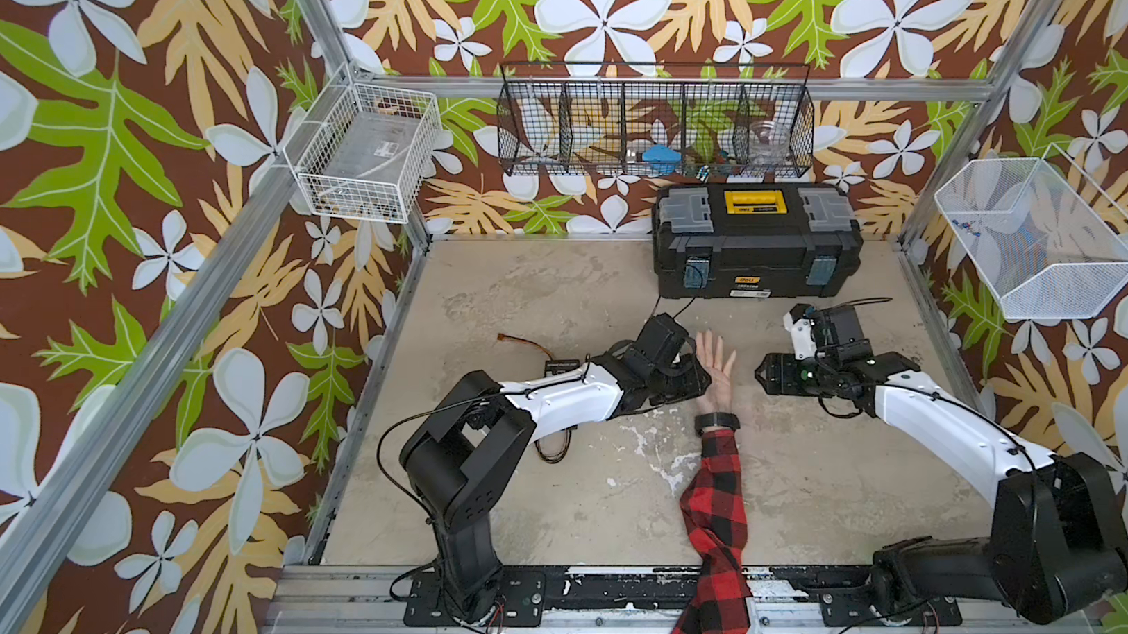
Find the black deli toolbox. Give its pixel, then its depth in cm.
(711, 241), 98.7 cm
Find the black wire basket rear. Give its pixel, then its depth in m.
(625, 118), 0.984 m
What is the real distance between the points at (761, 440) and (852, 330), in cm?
32.0
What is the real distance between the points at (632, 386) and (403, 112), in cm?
69.5
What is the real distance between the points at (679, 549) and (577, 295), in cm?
55.5
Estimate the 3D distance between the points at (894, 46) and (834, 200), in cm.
29.6
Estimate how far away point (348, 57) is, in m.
0.914
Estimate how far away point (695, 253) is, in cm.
99.5
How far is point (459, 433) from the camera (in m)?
0.539
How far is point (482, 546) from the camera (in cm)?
60.6
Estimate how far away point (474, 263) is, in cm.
119.6
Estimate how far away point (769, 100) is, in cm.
95.6
